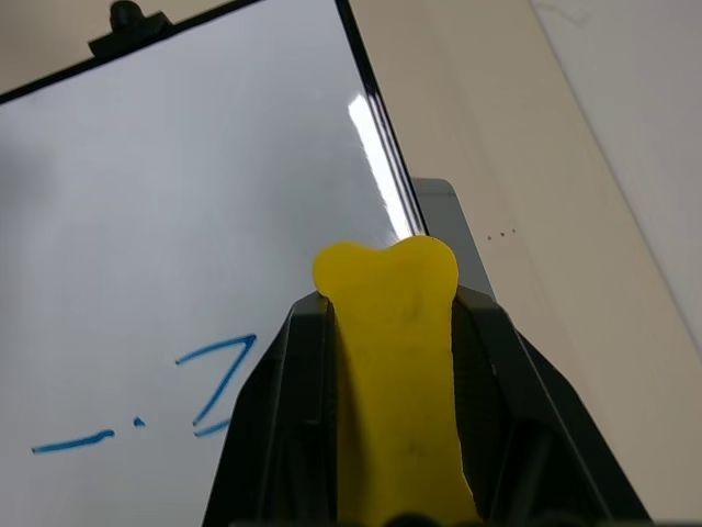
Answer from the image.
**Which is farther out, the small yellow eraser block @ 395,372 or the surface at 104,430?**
Looks like the surface at 104,430.

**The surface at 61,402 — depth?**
It's 15.0 cm away.

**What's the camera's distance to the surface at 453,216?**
Looks like 24.5 cm.

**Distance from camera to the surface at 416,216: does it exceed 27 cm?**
no

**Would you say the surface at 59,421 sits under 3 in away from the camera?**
no

